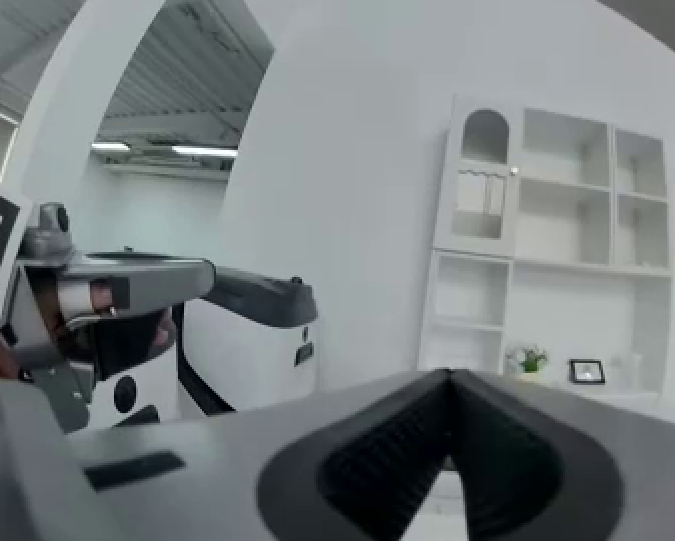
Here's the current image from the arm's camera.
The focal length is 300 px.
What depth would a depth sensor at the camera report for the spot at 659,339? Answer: The camera is 75.2 centimetres from the spot at 659,339.
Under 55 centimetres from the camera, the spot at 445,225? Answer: No
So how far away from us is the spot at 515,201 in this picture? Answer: That's 91.7 centimetres.
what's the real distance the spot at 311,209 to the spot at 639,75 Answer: Close to 203.7 centimetres.
